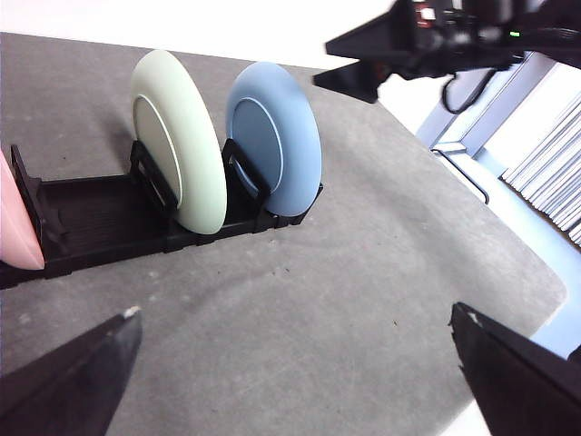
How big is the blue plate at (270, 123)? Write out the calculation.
Real size ≈ 18.0 cm
Edges: (243, 71), (312, 202)
Size in pixels = sqrt((312 - 243)^2 + (202 - 71)^2) = 148 px
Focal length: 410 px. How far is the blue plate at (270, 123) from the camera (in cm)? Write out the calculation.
Distance = focal length * real size / size in pixels = 410 * 18.0 / 148 = 49.9 cm
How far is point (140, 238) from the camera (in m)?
0.469
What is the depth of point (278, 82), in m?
0.459
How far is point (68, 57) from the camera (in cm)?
65.4
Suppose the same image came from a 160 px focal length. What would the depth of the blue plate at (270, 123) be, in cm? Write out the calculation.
Distance = focal length * real size / size in pixels = 160 * 18.0 / 148 = 19.5 cm
